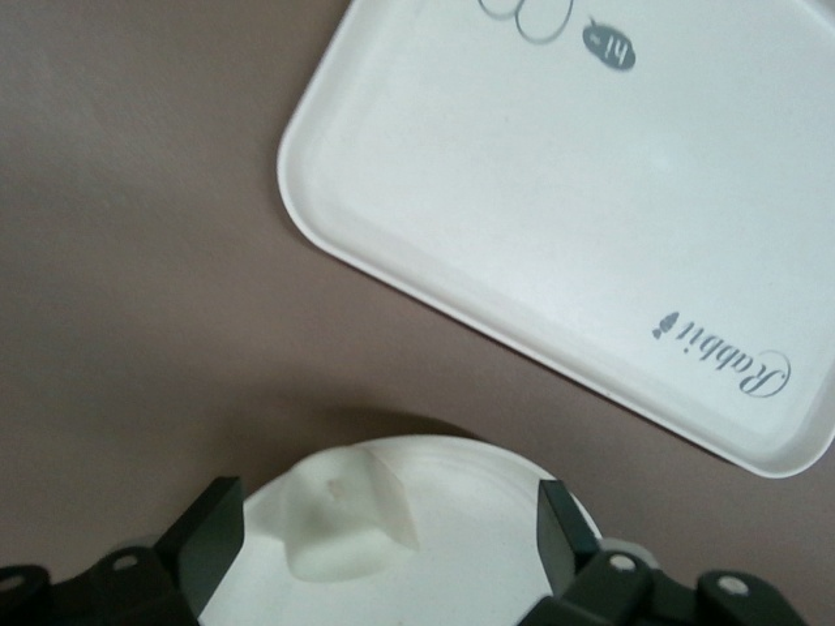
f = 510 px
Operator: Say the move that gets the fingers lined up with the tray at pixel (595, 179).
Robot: 3.5 in to the right; 4.7 in up
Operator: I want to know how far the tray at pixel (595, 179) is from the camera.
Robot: approx. 8.9 in
